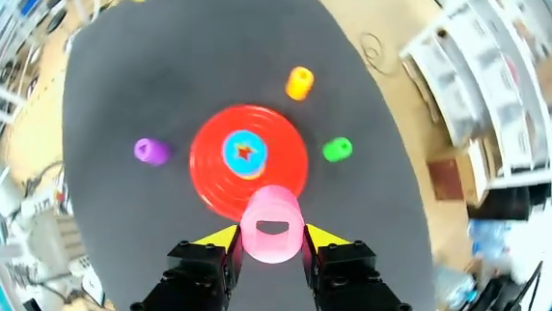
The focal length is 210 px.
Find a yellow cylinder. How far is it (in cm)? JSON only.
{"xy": [300, 82], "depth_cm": 28.1}
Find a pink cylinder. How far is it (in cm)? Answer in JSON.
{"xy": [262, 244], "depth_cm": 10.3}
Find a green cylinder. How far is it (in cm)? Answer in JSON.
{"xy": [339, 148], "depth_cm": 27.1}
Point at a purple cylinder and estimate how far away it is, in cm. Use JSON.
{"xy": [150, 151], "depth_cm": 24.0}
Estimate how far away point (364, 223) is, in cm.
30.6
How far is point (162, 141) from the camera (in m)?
0.295
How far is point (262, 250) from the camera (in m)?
0.103
